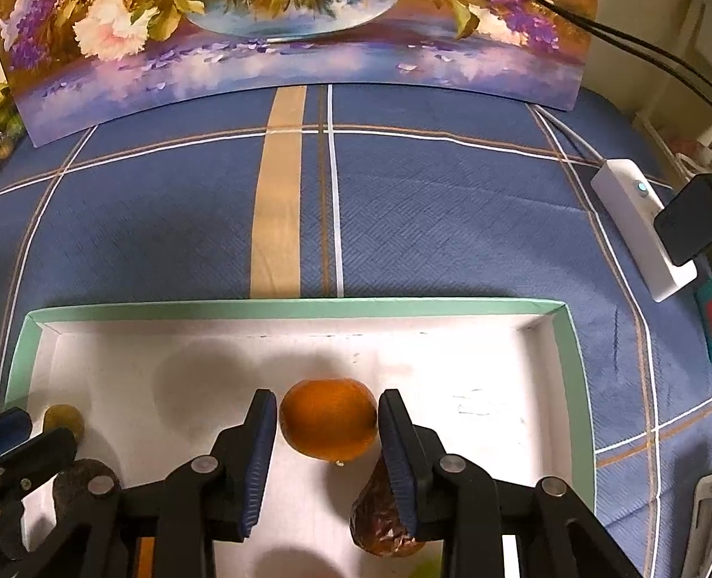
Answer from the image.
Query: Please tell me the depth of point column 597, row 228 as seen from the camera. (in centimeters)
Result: 21.4cm
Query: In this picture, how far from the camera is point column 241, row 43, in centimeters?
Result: 22.5cm
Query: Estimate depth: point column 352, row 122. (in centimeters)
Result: 23.7cm
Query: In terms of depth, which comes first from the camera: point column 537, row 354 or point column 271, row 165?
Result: Point column 537, row 354
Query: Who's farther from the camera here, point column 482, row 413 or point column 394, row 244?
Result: Point column 394, row 244
